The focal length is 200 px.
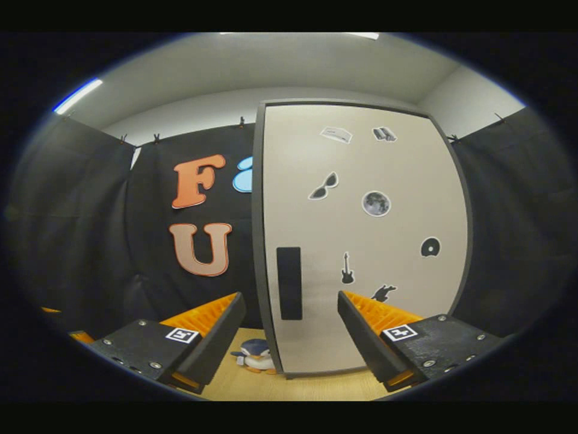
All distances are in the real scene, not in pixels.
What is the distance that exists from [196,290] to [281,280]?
796 millimetres

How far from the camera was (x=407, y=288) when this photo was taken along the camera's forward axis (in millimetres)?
263

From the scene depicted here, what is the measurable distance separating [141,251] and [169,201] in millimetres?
358

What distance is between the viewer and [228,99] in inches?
55.75

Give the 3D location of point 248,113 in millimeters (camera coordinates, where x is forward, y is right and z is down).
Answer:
(1380, -337, -1000)

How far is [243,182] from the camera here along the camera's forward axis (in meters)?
0.861

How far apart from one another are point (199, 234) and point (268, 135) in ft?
2.327

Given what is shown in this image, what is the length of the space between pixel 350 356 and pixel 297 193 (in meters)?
0.361

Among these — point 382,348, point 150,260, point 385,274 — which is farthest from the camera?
point 150,260

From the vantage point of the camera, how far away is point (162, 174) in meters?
0.874

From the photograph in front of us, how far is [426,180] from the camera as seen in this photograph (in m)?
0.283

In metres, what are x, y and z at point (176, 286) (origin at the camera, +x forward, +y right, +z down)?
(0.841, -0.611, 0.422)

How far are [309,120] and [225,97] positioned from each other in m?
1.671

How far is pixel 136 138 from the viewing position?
1.273m

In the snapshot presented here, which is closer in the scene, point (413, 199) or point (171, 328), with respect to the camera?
point (171, 328)

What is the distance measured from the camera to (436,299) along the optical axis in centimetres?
25.5

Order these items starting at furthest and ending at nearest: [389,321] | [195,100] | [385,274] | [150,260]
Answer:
[195,100], [150,260], [385,274], [389,321]

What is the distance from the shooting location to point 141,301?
737 millimetres

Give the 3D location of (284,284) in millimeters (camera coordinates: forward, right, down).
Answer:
(280, -7, 118)

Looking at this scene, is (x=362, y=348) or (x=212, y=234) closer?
(x=362, y=348)

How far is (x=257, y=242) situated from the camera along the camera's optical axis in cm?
29.3

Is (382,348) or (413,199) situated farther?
(413,199)

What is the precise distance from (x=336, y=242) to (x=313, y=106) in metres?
0.303
